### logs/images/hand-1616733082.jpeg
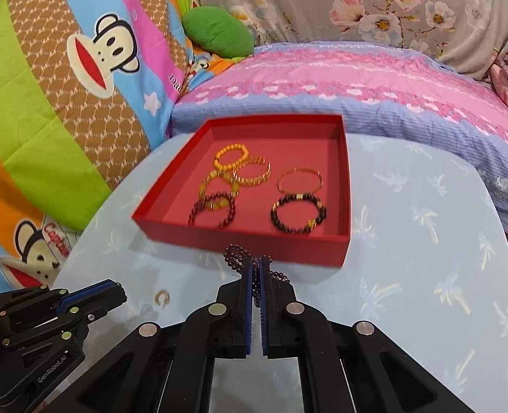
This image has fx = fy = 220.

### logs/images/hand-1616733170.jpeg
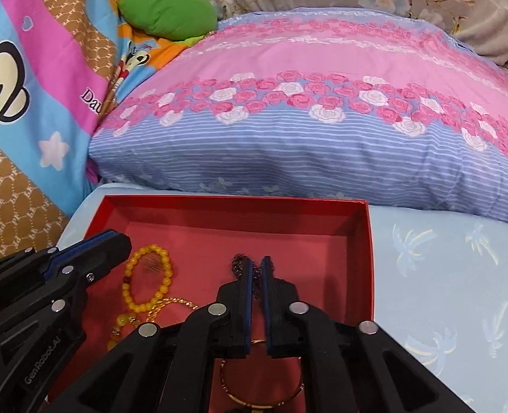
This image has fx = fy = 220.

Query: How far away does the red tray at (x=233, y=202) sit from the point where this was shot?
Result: 15.9 centimeters
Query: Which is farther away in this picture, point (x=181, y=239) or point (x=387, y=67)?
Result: point (x=387, y=67)
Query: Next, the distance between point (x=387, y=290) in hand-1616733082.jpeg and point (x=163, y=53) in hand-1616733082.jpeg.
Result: 69.7 centimeters
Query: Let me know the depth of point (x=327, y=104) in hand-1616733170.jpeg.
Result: 22.2 centimeters
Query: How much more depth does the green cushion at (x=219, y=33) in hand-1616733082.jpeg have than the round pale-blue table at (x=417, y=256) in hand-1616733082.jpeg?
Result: 50.8 centimeters
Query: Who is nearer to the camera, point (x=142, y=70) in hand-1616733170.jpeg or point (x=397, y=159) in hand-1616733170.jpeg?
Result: point (x=397, y=159) in hand-1616733170.jpeg
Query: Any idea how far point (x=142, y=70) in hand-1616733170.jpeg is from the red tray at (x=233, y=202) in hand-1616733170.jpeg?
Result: 47.6 centimeters
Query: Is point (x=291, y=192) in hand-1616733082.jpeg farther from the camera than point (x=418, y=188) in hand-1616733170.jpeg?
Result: yes
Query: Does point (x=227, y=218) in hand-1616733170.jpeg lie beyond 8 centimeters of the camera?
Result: yes
